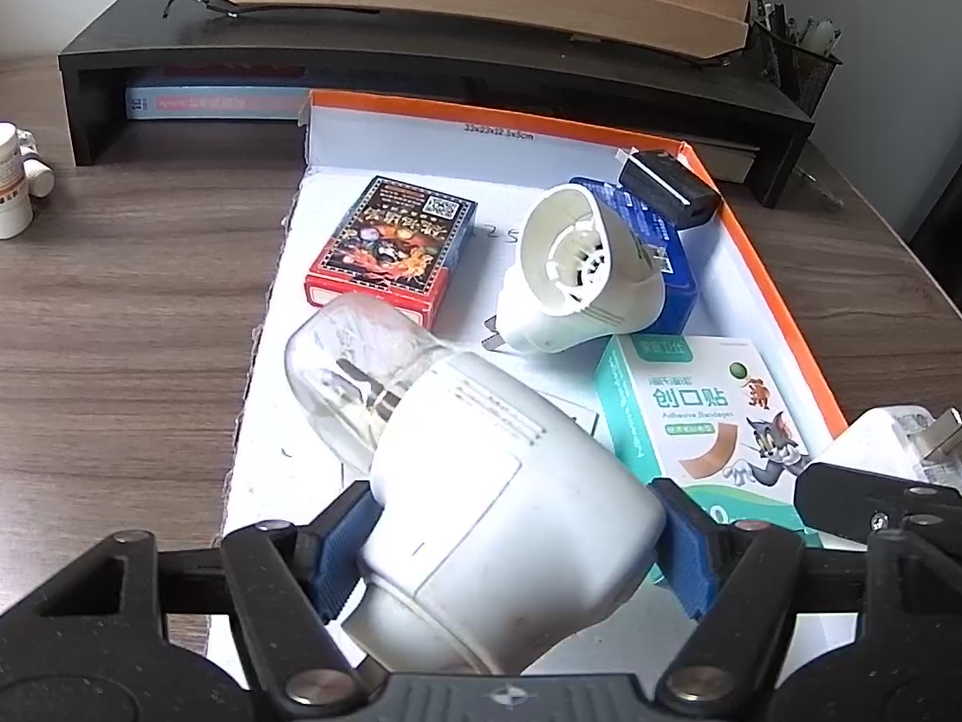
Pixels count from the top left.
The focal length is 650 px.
Operator: Ignoring left and right, is the orange-rimmed white box at (499, 159) up or down from the white plug-in vaporizer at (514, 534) in the picture?
[1] down
[2] up
Robot: 2
Operator: Please say whether the white plug-in vaporizer is narrow enough for gripper fingers that open to 6 centimetres.
[1] Yes
[2] No
Robot: 1
Operator: What depth direction, closer to the camera or farther from it, takes the white plug-in vaporizer to the orange-rimmed white box at (499, 159)?
[1] farther
[2] closer
Robot: 1
